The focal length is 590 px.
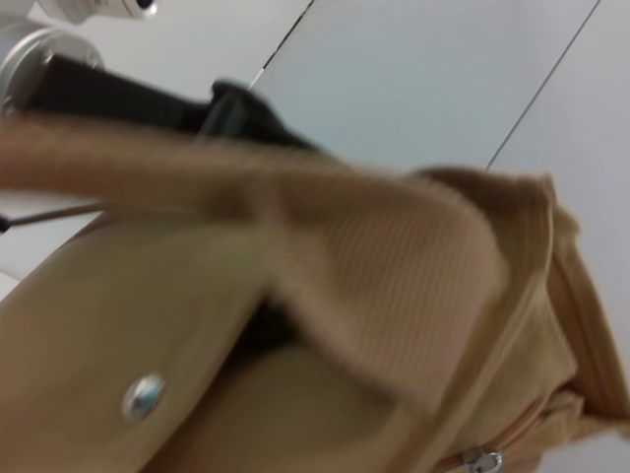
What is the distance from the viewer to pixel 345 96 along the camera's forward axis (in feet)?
2.432

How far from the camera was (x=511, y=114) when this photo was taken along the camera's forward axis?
2.090ft

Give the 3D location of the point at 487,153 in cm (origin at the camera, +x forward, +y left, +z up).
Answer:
(62.9, -17.4, 8.9)

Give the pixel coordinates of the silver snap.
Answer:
(145,396)

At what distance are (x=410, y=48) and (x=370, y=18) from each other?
0.087 m

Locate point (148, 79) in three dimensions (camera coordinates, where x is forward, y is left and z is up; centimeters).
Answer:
(73.5, 21.2, 19.4)

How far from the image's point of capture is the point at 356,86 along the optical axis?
741mm

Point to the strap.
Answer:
(374,286)

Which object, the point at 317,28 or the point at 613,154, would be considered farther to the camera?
the point at 317,28

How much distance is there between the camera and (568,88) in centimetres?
62.5

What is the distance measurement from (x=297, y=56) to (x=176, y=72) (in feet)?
0.527

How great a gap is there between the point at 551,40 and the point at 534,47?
19 mm

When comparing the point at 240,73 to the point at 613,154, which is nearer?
the point at 613,154

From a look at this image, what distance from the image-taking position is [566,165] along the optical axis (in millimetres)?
592

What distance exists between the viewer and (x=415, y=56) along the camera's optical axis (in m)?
0.722

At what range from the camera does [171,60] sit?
0.747m

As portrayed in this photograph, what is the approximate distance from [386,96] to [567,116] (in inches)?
8.14

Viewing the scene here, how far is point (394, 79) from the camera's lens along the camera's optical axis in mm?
722
